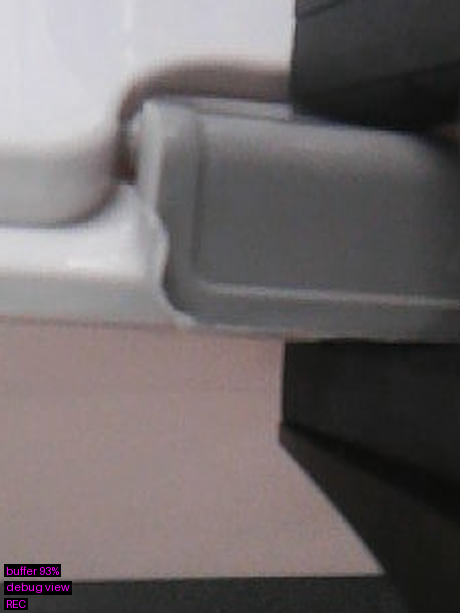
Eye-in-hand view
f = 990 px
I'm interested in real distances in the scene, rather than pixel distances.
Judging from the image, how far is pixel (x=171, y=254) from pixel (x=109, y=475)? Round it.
2 inches.

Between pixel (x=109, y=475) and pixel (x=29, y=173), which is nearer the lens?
Pixel (x=29, y=173).

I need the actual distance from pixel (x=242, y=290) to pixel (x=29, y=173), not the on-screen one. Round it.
1 inch.

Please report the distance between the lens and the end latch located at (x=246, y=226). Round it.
4 inches.

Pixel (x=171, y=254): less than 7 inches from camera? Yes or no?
Yes.

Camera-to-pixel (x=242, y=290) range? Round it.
4 inches.

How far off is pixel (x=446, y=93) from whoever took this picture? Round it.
4 inches.

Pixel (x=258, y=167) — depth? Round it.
4 inches.

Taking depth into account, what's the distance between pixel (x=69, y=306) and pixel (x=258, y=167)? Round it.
1 inch.

